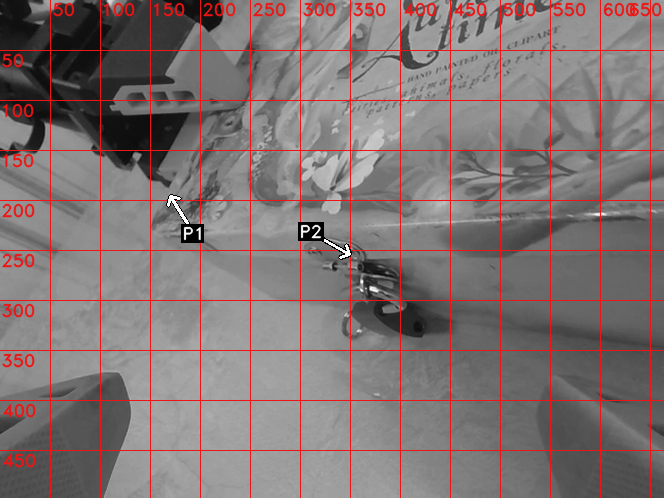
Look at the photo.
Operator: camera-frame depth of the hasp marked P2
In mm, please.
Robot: 132 millimeters
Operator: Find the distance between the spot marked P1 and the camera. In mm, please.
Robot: 207 millimeters
